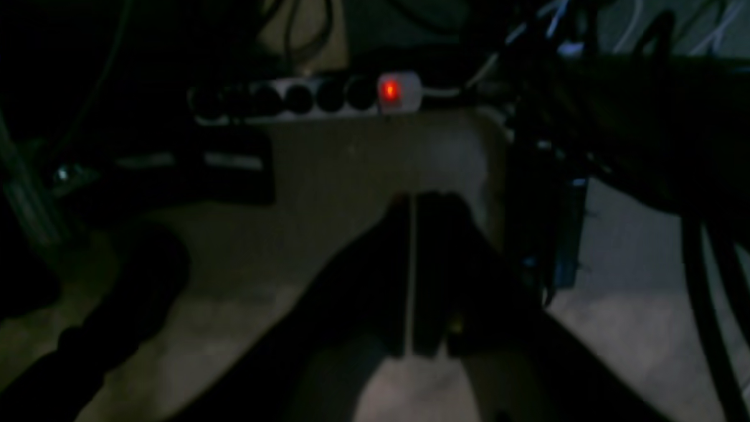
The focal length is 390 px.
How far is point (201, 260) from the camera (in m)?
0.776
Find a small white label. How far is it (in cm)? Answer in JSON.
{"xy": [230, 161], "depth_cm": 64.0}
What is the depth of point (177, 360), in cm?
88.3
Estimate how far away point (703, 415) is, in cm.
94.1
